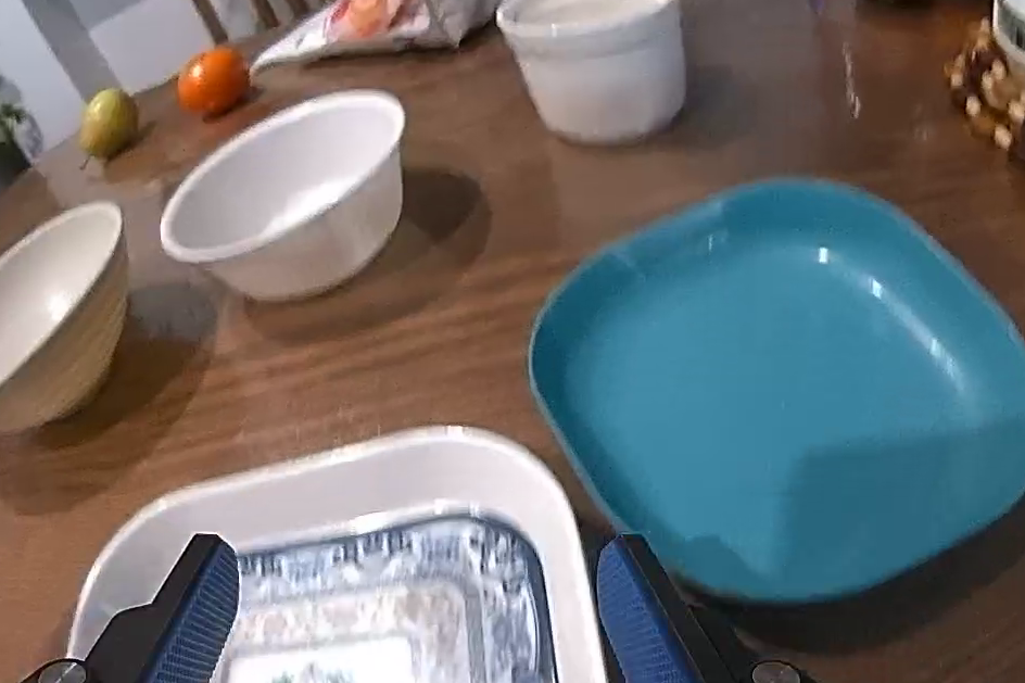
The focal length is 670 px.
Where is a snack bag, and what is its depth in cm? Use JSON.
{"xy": [433, 2], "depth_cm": 37.8}
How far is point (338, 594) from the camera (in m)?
0.163
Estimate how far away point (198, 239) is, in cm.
27.1
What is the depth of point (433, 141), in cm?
32.6
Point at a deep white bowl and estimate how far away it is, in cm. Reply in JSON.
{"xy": [596, 36], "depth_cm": 22.6}
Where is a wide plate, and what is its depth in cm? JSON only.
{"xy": [777, 379], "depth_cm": 16.5}
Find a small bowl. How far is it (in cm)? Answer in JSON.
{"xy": [318, 223], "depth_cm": 22.5}
